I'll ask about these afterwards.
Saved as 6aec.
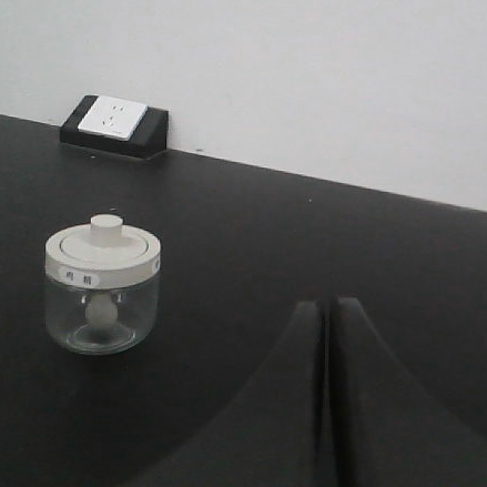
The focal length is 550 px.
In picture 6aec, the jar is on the left.
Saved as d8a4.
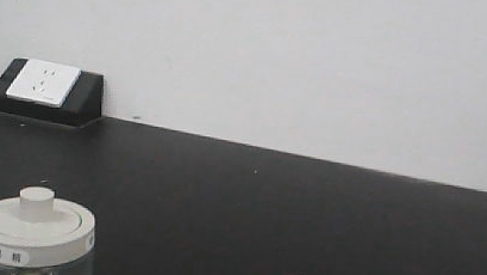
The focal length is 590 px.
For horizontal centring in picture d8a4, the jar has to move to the right.
